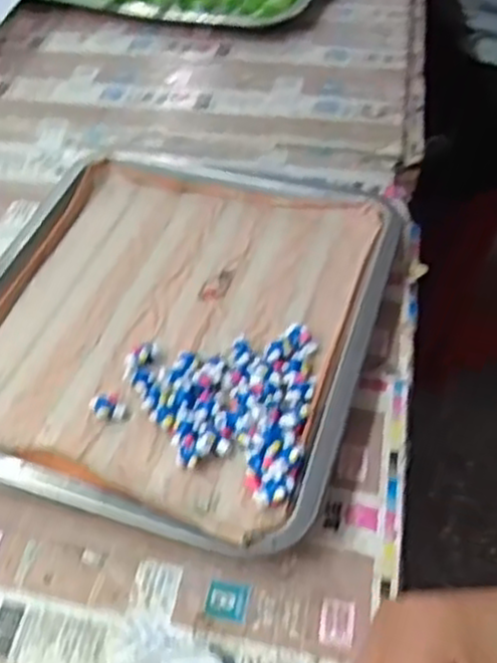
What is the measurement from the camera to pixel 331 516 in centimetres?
41.8

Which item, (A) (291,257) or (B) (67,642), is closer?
(B) (67,642)

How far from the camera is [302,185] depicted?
1.931 ft

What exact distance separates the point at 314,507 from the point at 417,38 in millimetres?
498

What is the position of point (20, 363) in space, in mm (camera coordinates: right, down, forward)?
(-149, 21, 479)

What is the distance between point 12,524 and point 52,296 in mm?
177

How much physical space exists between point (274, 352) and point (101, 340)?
0.117m

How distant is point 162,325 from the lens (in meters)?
0.511

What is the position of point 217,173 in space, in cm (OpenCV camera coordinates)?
(-2.7, -12.4, 60.1)

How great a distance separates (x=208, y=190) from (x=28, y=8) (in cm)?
32.6

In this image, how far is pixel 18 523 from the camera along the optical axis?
407 mm

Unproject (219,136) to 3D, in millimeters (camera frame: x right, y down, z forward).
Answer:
(-26, -158, 618)

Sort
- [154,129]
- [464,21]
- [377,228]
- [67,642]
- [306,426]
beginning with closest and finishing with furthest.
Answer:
[67,642]
[306,426]
[377,228]
[154,129]
[464,21]

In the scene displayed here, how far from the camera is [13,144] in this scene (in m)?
0.630

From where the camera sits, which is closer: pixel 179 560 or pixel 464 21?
pixel 179 560

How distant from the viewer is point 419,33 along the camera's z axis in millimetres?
735

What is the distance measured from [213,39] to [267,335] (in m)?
0.350

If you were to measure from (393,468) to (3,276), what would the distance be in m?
0.296

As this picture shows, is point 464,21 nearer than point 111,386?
No

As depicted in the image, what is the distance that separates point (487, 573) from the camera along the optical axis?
119.1 centimetres

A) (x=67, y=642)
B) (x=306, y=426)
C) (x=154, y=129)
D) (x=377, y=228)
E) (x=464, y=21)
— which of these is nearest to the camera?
(x=67, y=642)

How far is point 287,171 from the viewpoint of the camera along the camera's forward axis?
0.596m

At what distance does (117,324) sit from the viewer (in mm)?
513
